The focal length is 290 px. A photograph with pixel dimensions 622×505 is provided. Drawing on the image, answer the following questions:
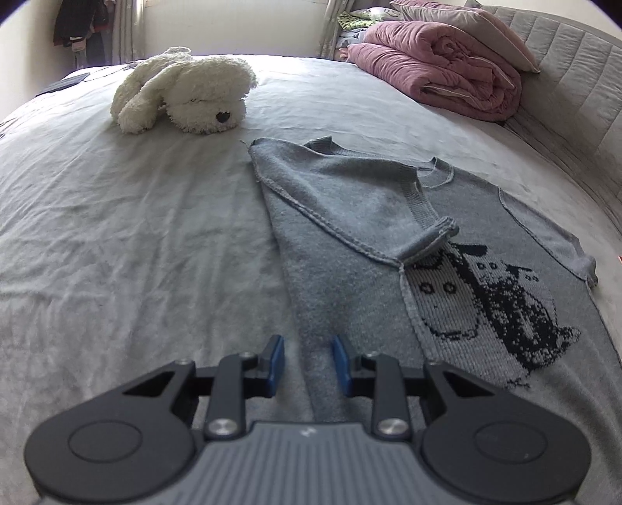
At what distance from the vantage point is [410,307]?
190 millimetres

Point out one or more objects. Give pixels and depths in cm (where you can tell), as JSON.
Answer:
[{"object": "grey knitted sweater", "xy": [350, 233], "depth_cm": 22.9}, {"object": "grey sheet", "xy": [117, 233], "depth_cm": 20.8}, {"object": "white plush dog", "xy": [187, 93], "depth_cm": 31.7}, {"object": "rolled pink quilt", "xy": [439, 70], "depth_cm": 70.2}, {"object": "padded headboard", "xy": [575, 78]}]

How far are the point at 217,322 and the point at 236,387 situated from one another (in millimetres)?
102

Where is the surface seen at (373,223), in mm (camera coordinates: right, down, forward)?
(57, -44, 247)

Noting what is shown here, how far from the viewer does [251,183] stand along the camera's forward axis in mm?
279

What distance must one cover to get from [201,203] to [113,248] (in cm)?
9.0

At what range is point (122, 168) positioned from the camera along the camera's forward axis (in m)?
0.276

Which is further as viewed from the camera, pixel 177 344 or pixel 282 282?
pixel 282 282

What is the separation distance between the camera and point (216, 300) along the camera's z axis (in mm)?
183

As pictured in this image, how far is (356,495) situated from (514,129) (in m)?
1.246

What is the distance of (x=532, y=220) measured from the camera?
0.348m

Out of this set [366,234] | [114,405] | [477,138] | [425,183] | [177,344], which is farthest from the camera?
[477,138]

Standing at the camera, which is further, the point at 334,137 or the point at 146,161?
the point at 334,137

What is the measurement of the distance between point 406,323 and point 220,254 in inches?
5.52

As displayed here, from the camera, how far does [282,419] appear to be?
0.456 ft

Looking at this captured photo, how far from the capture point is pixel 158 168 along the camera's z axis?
282mm

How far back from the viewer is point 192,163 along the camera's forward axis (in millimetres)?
294

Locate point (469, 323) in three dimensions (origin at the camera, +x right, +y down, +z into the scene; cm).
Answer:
(12.3, 3.7, 19.5)
